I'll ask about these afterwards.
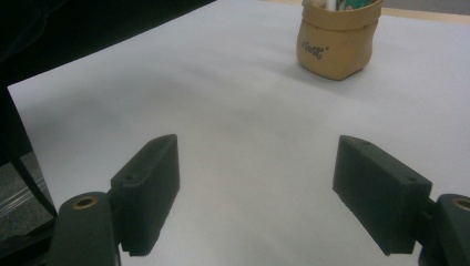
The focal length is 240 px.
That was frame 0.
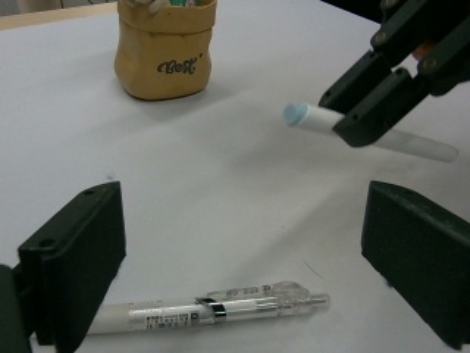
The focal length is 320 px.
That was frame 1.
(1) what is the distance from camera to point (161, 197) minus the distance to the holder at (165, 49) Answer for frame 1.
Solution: -1.7 inches
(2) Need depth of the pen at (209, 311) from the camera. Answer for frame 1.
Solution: 5.7 inches
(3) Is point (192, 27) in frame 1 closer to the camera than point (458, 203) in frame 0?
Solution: No
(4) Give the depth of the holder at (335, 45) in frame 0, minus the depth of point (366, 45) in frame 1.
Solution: -7.9 inches
